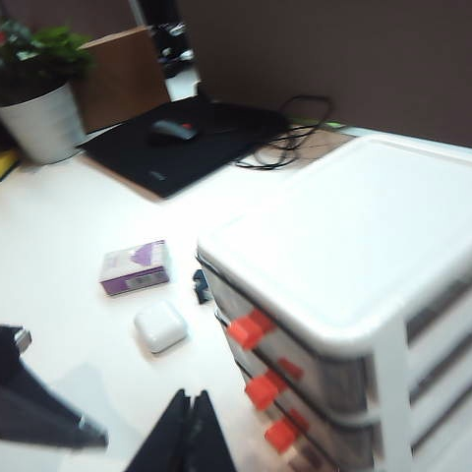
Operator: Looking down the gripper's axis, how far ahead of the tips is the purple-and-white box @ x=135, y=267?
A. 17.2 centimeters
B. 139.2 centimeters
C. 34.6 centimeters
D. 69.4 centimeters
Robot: C
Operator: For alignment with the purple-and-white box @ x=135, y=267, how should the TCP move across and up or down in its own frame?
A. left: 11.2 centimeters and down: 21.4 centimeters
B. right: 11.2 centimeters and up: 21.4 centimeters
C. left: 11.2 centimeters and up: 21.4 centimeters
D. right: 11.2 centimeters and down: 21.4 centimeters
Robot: A
